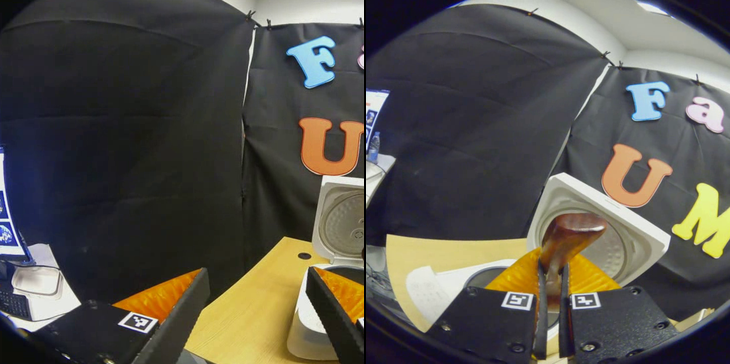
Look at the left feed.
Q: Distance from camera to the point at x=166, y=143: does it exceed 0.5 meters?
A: Yes
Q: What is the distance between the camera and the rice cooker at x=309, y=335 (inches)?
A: 7.8
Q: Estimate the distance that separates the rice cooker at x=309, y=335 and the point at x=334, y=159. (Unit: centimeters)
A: 84.1
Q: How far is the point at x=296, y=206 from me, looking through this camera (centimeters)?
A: 87.9
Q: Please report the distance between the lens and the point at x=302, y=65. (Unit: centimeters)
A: 78.8
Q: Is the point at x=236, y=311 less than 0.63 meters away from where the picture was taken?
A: Yes
